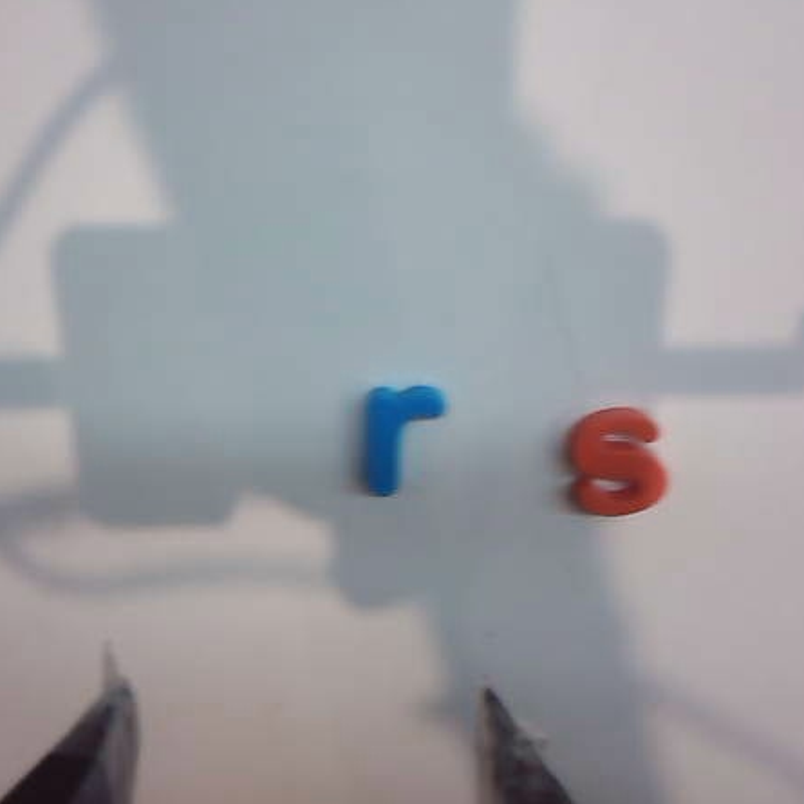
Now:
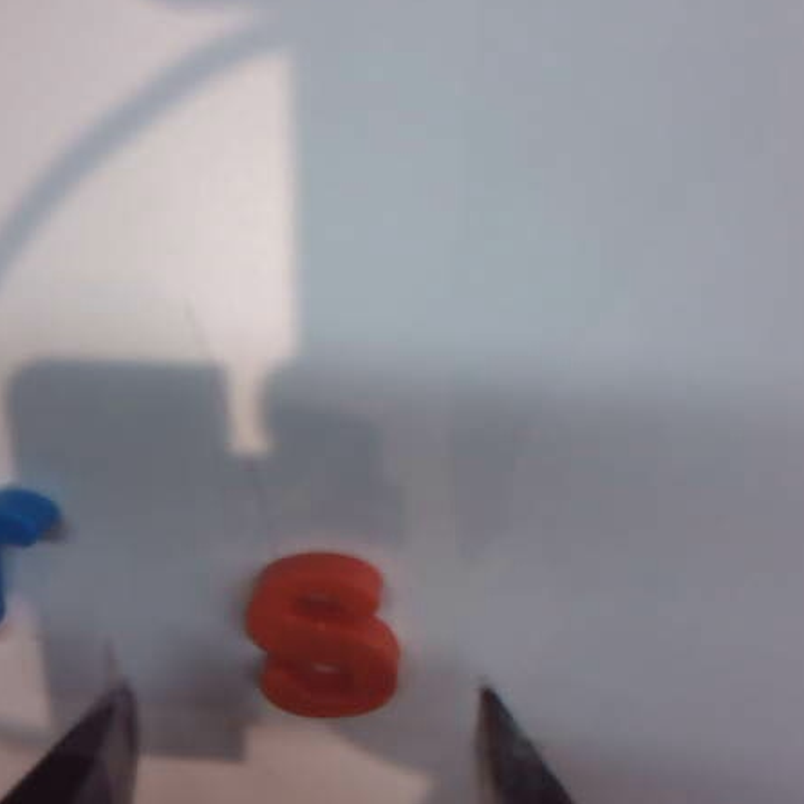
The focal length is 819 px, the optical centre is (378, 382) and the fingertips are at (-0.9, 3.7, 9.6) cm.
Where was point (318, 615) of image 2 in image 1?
[616, 446]
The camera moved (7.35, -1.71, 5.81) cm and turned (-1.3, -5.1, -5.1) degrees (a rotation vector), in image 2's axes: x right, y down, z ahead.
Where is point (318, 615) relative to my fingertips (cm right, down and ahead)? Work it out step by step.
Same point in image 1: (616, 446)
Lens distortion: small
With the camera's turn undone = (616, 446) rotated by (1.3, 5.1, 5.1) degrees = (691, 454)
Disparity in x = 691 - 318 = 373 px
Pixels from centre = 691 - 378 = 313 px
Depth = (focal length * move right - pixels from centre * move ahead) / disparity = (819 * 7.35 - 313 * 5.81) / 373 = (6019.65 - 1818.53) / 373 = 4201.12 / 373 = 11.3 cm
Right of the camera = (x - centre x) * depth / focal length = (318 - 378) * 11.3 / 819 = -0.8 cm
Down from the camera = (y - centre y) * depth / focal length = (615 - 382) * 11.3 / 819 = 3.2 cm
Offset = (right, down, depth) - fingertips = (-0.8, 3.2, 11.3) - (-0.9, 3.7, 9.6) = (0.1, -0.5, 1.7) cm
Would closing now pinch that exact spot? no
